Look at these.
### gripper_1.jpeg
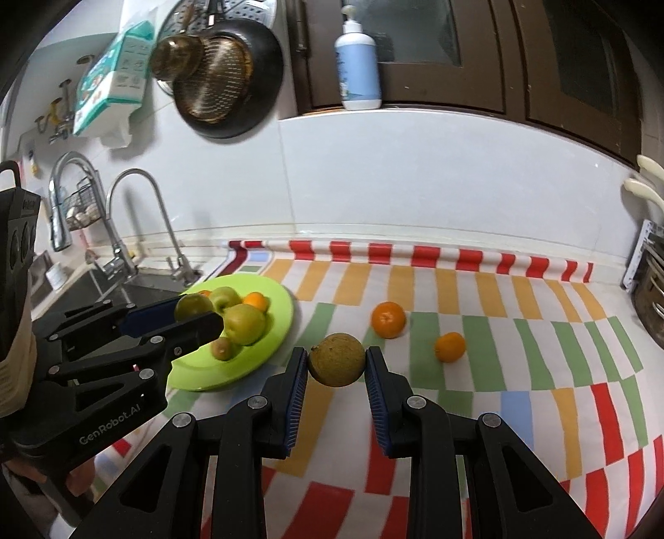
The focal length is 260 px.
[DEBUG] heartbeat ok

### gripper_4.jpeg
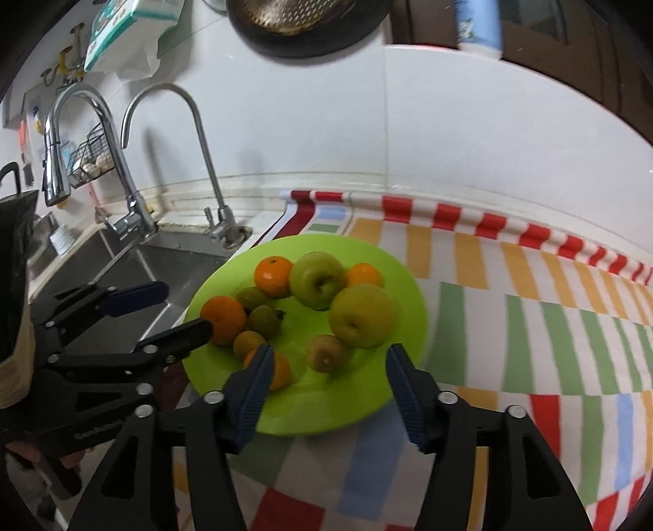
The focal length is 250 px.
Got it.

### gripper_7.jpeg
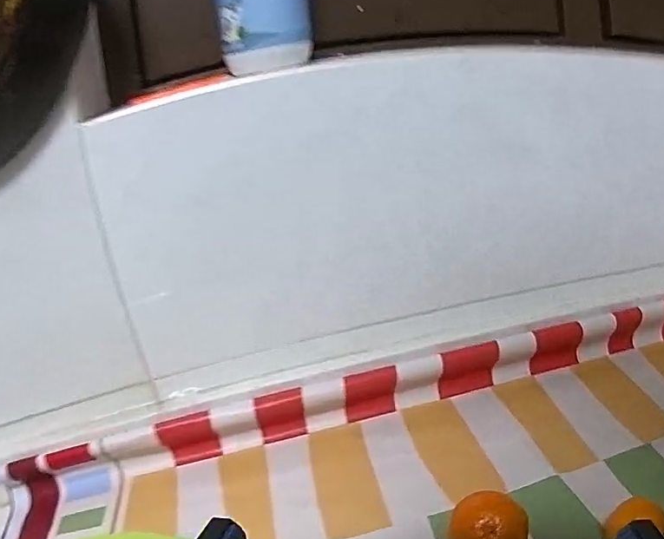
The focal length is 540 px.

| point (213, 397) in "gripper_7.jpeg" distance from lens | 369 mm. |
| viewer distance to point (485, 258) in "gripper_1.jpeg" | 361 mm. |
